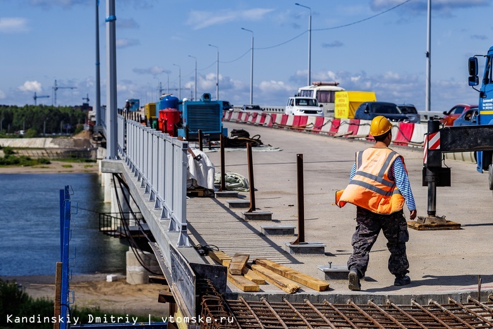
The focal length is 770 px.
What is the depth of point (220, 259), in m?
9.258
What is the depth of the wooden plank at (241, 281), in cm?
806.2
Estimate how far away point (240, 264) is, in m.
8.641
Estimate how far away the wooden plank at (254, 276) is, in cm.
838.3
